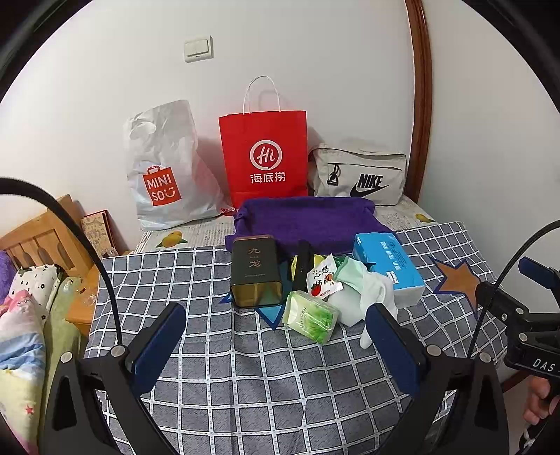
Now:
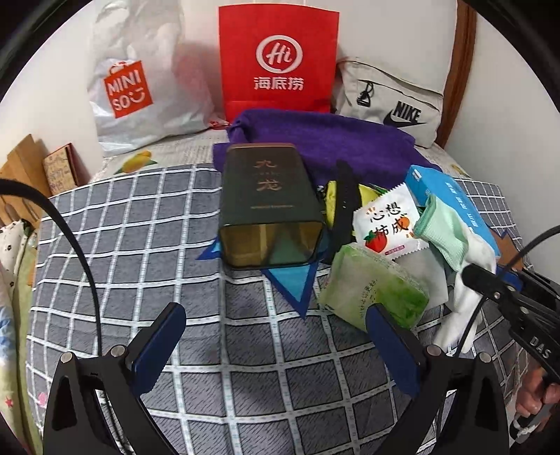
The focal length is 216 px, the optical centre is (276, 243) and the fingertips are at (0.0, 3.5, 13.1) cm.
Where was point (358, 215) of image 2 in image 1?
[309, 274]
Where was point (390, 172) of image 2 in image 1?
[342, 240]
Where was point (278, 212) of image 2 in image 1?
[259, 278]
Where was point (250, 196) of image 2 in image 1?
[245, 270]
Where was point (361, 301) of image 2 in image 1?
[300, 319]
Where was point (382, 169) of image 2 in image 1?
[336, 239]
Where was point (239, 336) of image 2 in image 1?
[240, 340]
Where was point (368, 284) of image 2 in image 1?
[302, 310]
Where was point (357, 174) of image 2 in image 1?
[314, 247]
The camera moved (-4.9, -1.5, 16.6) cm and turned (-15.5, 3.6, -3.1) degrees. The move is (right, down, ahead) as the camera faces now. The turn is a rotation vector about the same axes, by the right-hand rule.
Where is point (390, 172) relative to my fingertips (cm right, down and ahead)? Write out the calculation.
In image 1: (342, 240)
Lens distortion: too large to triangulate
Depth ≈ 25.6 cm
Right of the camera ≈ 15.8 cm
Down from the camera ≈ -9.9 cm
From the fingertips = (right, down, depth) − fingertips = (15.8, -9.9, 25.6) − (0.0, 3.5, 13.1) = (15.8, -13.4, 12.5) cm
Would the fingertips close on that exact spot? no
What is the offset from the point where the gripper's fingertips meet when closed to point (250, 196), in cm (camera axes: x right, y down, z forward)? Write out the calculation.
In image 1: (245, 270)
Lens distortion: small
With the camera's turn undone = (245, 270) rotated by (15.5, -3.6, 3.1) degrees = (231, 209)
Parallax in x = 231 − 250 = -19 px
Pixels from centre = 231 − 276 = -45 px
Depth = (focal length × move right − pixels from centre × move ahead) ÷ parallax = (216 × (-4.9) − (-45) × 16.6) ÷ (-19) = (-1058.4 − (-747)) ÷ (-19) = -311.4 ÷ (-19) = 16.4 cm
Right of the camera = (x − centre x) × depth ÷ focal length = (250 − 276) × 16.4 ÷ 216 = -2.0 cm
Down from the camera = (y − centre y) × depth ÷ focal length = (196 − 243) × 16.4 ÷ 216 = -3.6 cm
From the fingertips = (right, down, depth) − fingertips = (-2.0, -3.6, 16.4) − (0.0, 3.5, 13.1) = (-2.0, -7.1, 3.3) cm
Would the fingertips close on that exact spot? no
